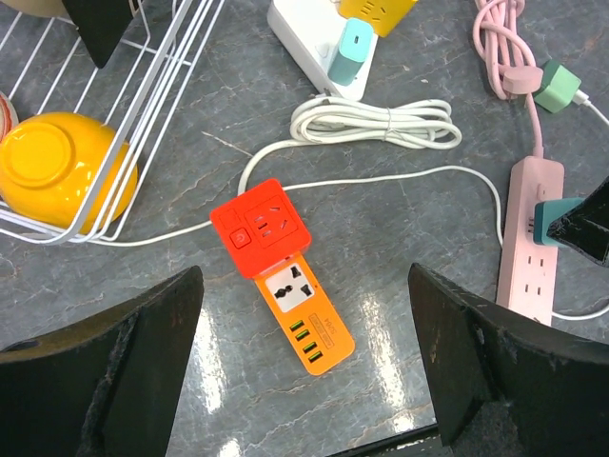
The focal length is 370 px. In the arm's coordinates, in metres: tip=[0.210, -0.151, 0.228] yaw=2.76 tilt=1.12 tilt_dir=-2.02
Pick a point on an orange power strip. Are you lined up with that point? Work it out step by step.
Orange power strip: at (310, 318)
Going straight down, the gripper lands at: (284, 300)
Error right in the picture ≈ 0.023 m
Error up in the picture ≈ -0.015 m
Picture right, in the arm's axes = (cos(yaw), sin(yaw)) = (cos(2.76), sin(2.76)) = (-0.928, 0.372)
Picture up, in the arm's axes = (-sin(yaw), cos(yaw)) = (-0.372, -0.928)
Move = error right × picture right + error up × picture up = 0.023 × (-0.928, 0.372) + (-0.015) × (-0.372, -0.928) = (-0.016, 0.022) m
Target = tip + move = (0.210, -0.151) + (-0.016, 0.022) = (0.194, -0.129) m
Length of the move = √((-0.016)² + 0.022²) = 0.027 m
Lined up (within 0.02 m)? 0.027 ≥ 0.02, so no
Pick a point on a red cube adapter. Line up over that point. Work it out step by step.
Red cube adapter: at (262, 228)
Going straight down, the gripper lands at: (284, 300)
Error right in the picture ≈ -0.020 m
Error up in the picture ≈ 0.050 m
Picture right, in the arm's axes = (cos(yaw), sin(yaw)) = (cos(2.76), sin(2.76)) = (-0.928, 0.372)
Picture up, in the arm's axes = (-sin(yaw), cos(yaw)) = (-0.372, -0.928)
Move = error right × picture right + error up × picture up = -0.020 × (-0.928, 0.372) + 0.050 × (-0.372, -0.928) = (0.000, -0.054) m
Target = tip + move = (0.210, -0.151) + (0.000, -0.054) = (0.210, -0.205) m
Length of the move = √(0.000² + (-0.054)²) = 0.054 m
Lined up before moving (within 0.02 m)? 0.054 ≥ 0.02, so no
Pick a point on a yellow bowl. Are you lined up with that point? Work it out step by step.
Yellow bowl: at (63, 167)
Going straight down, the gripper lands at: (284, 300)
Error right in the picture ≈ -0.173 m
Error up in the picture ≈ 0.099 m
Picture right, in the arm's axes = (cos(yaw), sin(yaw)) = (cos(2.76), sin(2.76)) = (-0.928, 0.372)
Picture up, in the arm's axes = (-sin(yaw), cos(yaw)) = (-0.372, -0.928)
Move = error right × picture right + error up × picture up = -0.173 × (-0.928, 0.372) + 0.099 × (-0.372, -0.928) = (0.124, -0.156) m
Target = tip + move = (0.210, -0.151) + (0.124, -0.156) = (0.334, -0.307) m
Length of the move = √(0.124² + (-0.156)²) = 0.199 m
Lined up (within 0.02 m)? 0.199 ≥ 0.02, so no
